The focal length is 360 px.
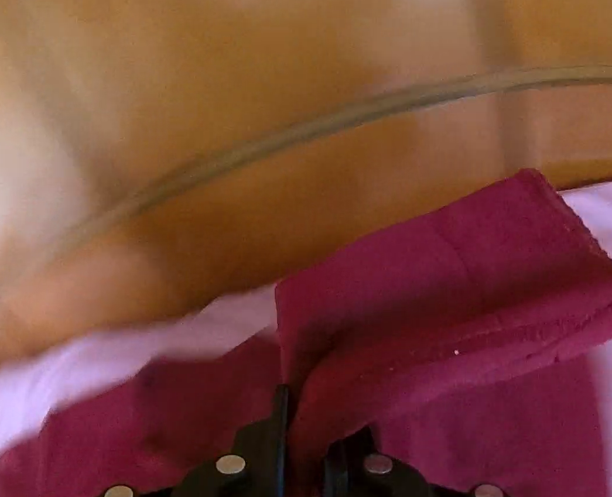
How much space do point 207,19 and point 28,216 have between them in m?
0.325

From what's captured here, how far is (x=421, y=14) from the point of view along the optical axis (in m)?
0.249

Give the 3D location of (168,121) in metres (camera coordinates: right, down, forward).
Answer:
(-0.128, -0.125, 0.311)

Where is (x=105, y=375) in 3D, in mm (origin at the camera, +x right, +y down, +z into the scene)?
(-208, 123, 312)

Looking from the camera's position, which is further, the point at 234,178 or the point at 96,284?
the point at 96,284

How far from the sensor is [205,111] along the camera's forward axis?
0.309m

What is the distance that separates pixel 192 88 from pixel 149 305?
307mm

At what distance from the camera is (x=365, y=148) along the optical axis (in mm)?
339

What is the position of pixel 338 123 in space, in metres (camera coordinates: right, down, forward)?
(0.030, -0.118, 0.321)

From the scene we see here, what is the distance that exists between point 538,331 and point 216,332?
27.0 cm

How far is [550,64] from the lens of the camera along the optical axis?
10.12 inches

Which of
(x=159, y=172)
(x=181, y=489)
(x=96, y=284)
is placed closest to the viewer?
(x=181, y=489)

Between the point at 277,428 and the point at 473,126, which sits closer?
the point at 277,428

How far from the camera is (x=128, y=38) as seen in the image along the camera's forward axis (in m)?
0.252

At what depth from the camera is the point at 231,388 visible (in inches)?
8.97

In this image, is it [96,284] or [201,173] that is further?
[96,284]

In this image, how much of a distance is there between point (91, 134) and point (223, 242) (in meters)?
0.195

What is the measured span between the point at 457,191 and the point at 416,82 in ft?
0.429

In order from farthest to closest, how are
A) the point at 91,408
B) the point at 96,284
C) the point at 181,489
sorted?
1. the point at 96,284
2. the point at 91,408
3. the point at 181,489

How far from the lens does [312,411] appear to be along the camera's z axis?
0.269 ft

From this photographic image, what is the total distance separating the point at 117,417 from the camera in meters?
0.246

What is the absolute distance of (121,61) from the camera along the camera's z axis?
265mm

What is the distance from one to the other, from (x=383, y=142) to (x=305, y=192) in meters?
0.095
